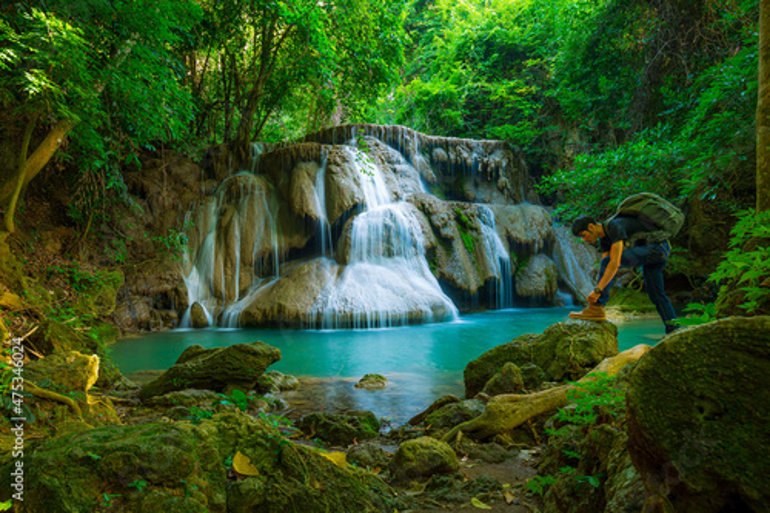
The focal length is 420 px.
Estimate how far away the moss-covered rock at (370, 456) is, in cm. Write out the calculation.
Edge pixels: (347, 449), (389, 459)
True span ~ 30.0 cm
Span in the image = sqrt((389 - 347)**2 + (459 - 449)**2) = 43 px
Distance = focal length * true span / span in the image = 420 * 30.0 / 43 = 293.0 cm
